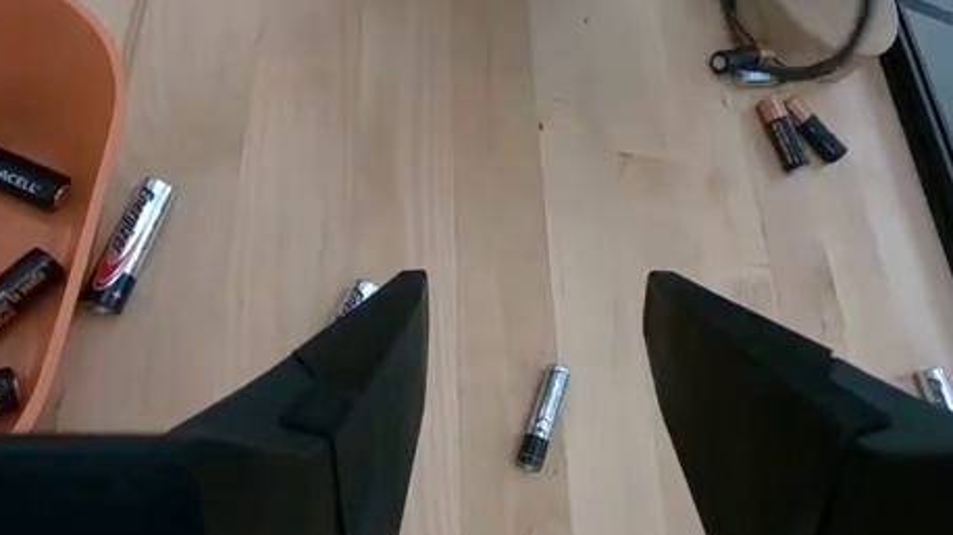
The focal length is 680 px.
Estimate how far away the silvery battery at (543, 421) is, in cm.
27.1
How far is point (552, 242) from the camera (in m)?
0.317
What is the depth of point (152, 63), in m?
0.274
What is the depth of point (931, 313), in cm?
40.7
